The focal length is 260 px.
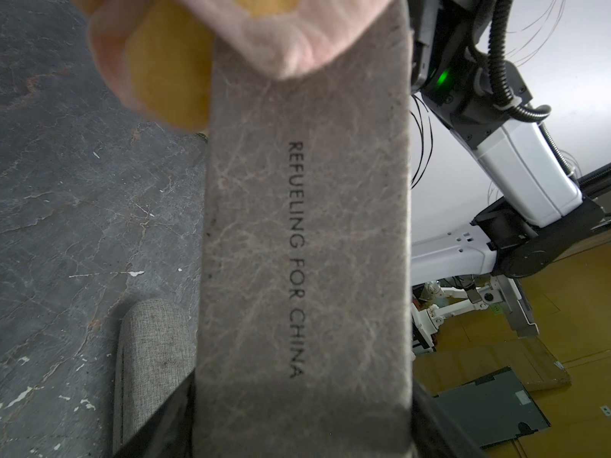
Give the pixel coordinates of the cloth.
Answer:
(284,43)

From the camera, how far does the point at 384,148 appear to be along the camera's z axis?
74 mm

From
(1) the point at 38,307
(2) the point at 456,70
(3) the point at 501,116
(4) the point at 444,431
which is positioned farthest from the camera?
(3) the point at 501,116

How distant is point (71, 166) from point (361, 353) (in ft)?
1.17

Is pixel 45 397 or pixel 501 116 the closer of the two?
pixel 45 397

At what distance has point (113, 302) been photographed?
248mm

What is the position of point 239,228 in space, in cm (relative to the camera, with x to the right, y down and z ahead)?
(-2.0, 0.0, 7.7)

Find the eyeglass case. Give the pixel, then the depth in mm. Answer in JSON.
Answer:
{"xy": [304, 258], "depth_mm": 75}

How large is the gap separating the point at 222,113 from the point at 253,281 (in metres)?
0.05

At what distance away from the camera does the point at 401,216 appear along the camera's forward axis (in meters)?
0.07

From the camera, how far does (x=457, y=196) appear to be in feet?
2.23

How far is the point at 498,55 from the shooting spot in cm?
21.0

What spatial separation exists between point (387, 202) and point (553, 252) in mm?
427

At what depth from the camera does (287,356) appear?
7.4cm

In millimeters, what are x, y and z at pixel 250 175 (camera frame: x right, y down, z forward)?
(-17, -15, 77)

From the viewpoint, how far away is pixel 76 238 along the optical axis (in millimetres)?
248

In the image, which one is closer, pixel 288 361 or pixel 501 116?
pixel 288 361

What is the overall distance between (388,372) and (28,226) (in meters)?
0.31

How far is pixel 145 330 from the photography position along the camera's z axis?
229 mm
